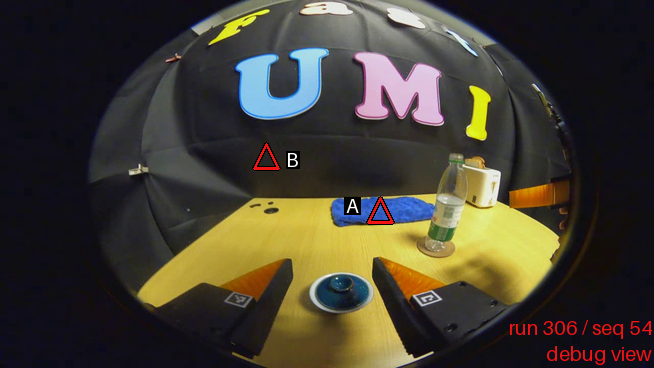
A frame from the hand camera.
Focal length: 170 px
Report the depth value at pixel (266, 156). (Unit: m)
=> Pixel (266, 156) has a depth from the camera of 0.552 m.
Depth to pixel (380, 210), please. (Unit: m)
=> The distance from the camera to pixel (380, 210) comes out to 0.468 m.
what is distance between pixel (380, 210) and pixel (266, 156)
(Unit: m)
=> The vector from pixel (380, 210) to pixel (266, 156) has a length of 0.443 m.
